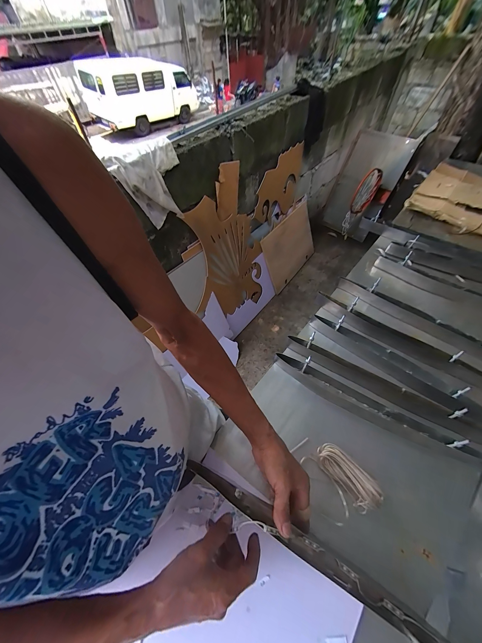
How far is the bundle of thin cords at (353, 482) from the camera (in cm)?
42.0
